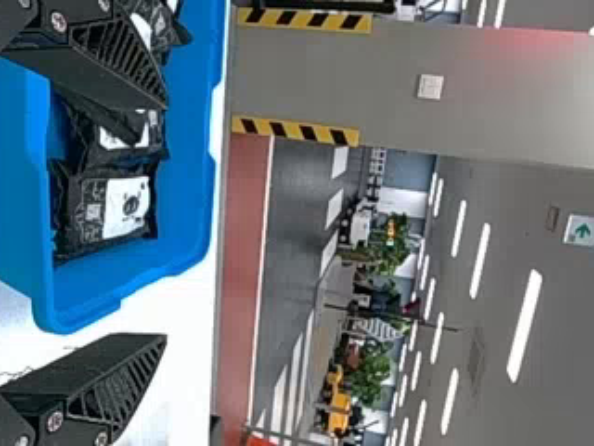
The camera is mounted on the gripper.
What's the range from the camera to the point at <481, 329>?
Answer:
around 604 cm
Distance, the point at <351, 64> to the point at <297, 97>?
Answer:
around 36 cm
Estimate the distance from the camera to the point at <297, 97>.
Answer:
around 238 cm
Checking: how far is the point at <513, 119> from my camera right now?
Answer:
around 212 cm
Quick one: depth of the point at <270, 314>?
Answer:
around 423 cm
From the camera, how far is the point at <351, 64>?
Answer:
around 228 cm
How far does the camera sit from the point at <231, 424>?
Answer:
around 345 cm
